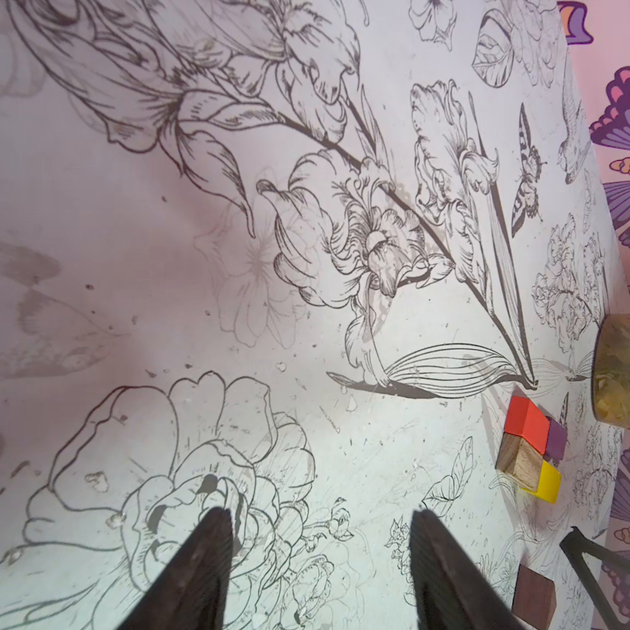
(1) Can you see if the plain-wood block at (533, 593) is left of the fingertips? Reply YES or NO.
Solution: NO
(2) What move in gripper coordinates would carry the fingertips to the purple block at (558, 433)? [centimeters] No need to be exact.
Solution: In the end effector's frame, the offset from the fingertips to the purple block at (558, 433) is 23 centimeters to the right, 17 centimeters down and 21 centimeters forward.
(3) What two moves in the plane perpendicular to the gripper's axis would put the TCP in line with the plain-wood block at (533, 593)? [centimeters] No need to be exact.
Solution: Go 19 centimeters to the right and 28 centimeters down.
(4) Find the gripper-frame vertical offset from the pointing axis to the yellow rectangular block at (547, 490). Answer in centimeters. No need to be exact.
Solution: You'd move 20 centimeters down.
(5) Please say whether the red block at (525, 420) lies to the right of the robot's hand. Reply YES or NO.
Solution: YES
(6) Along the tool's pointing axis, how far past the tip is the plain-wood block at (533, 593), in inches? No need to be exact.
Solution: Estimated 5 inches.
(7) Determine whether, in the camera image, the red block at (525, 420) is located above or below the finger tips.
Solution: In the camera image, the red block at (525, 420) is above the finger tips.
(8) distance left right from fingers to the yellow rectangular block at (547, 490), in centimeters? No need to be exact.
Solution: Best guess: 21 centimeters to the right.
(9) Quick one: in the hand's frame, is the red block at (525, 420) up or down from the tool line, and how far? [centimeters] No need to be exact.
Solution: In the gripper's own frame, the vertical correction needed to align with the red block at (525, 420) is 11 centimeters down.
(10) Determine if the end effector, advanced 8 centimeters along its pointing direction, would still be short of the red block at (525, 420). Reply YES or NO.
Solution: YES
